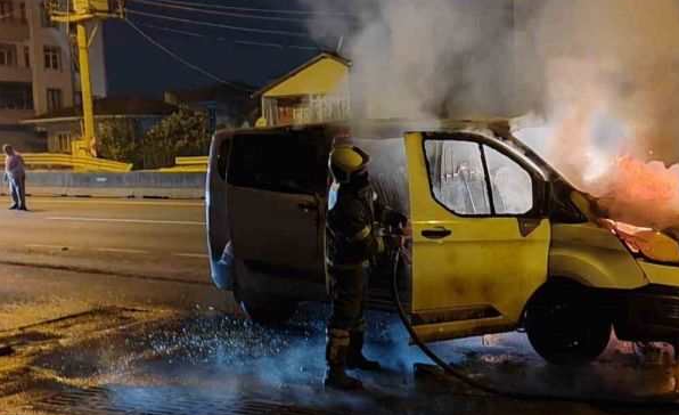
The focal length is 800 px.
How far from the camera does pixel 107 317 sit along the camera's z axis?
819cm

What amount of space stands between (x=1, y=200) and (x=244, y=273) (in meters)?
19.4

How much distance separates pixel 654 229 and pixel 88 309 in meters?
5.85

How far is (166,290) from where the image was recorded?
947 cm

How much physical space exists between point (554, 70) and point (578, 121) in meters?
0.58

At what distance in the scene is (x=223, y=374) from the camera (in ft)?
20.2

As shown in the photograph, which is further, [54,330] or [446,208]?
[54,330]

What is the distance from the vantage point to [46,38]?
181 ft

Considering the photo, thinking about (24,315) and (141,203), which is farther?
(141,203)

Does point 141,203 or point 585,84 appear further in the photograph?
point 141,203

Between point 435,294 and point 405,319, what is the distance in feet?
1.04

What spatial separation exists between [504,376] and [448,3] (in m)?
3.71

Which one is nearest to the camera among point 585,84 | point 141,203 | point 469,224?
point 469,224

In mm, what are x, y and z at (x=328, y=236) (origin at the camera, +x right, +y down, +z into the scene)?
(-77, 208, 5686)

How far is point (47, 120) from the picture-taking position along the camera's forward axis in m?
49.2

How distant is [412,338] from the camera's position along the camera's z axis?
5.64 m

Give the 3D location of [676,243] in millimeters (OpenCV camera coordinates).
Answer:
(2361, 251, 5514)

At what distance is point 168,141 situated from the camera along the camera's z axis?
3648 cm

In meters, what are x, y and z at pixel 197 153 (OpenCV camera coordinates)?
(-6.45, -2.46, 36.50)

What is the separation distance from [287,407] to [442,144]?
2.45 m

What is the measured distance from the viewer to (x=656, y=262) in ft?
17.8

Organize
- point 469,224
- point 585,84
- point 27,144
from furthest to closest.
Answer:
point 27,144 > point 585,84 > point 469,224

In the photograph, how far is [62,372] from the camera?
638 cm
